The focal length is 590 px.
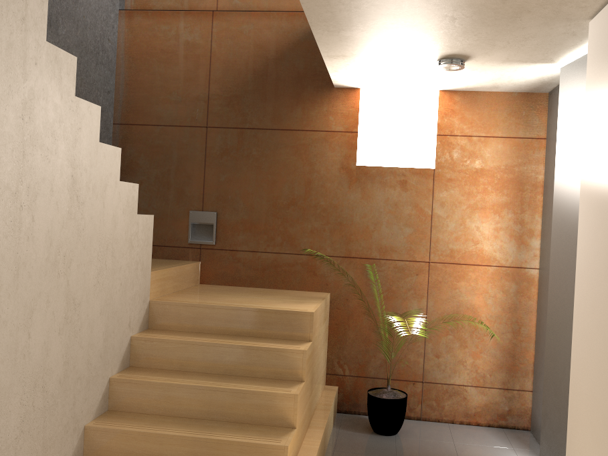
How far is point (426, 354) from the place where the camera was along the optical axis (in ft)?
14.8

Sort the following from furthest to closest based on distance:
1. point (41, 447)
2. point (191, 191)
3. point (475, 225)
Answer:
point (191, 191)
point (475, 225)
point (41, 447)

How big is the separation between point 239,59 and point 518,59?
2173mm

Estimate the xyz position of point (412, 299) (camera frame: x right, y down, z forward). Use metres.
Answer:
(0.83, 0.55, 4.53)

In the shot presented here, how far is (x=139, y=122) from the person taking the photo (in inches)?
190

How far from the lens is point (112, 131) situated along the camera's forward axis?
4.85 m

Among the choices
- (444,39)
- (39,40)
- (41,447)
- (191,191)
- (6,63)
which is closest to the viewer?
(6,63)

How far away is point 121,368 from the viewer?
343 centimetres

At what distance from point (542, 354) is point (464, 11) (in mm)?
2537

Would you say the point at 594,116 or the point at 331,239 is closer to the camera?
the point at 594,116

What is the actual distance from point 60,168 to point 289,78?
7.80ft

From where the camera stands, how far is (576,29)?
2976 mm

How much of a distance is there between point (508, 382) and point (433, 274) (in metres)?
0.97

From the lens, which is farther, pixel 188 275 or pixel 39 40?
pixel 188 275

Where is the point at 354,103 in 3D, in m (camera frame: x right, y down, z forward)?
(0.39, -0.97, 4.58)

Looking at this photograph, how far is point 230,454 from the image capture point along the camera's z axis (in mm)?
2937

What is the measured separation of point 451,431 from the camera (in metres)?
4.32

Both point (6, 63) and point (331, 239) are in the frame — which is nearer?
point (6, 63)

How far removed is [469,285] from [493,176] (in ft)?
2.76

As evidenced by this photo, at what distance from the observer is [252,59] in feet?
15.4

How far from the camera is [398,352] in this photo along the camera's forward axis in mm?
4547

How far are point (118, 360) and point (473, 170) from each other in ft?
9.26

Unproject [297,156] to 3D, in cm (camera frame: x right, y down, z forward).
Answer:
(-5, -56, 465)
